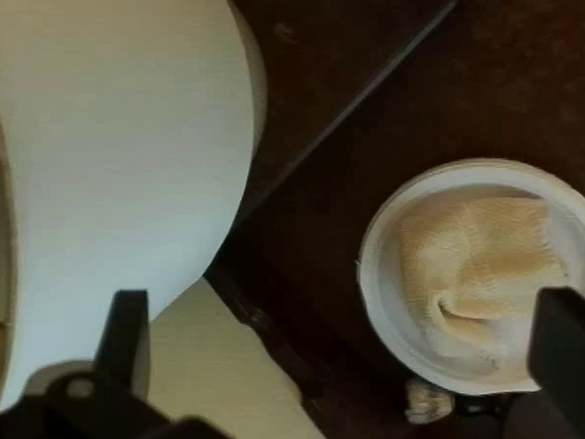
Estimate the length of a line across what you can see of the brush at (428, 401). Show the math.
Physical size ≈ 5.4 cm
Endpoints: (407, 401), (455, 402)
Size in the image = √((455 - 407)² + (402 - 401)²) = 48 px
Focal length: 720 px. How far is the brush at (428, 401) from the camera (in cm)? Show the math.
Depth = focal length · physical size / size in the image = 720 · 5.4 / 48 = 81.0 cm
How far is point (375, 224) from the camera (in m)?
0.774
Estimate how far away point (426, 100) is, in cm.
75.4
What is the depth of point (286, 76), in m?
0.676
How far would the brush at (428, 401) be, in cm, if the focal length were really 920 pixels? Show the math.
Depth = focal length · physical size / size in the image = 920 · 5.4 / 48 = 103.5 cm
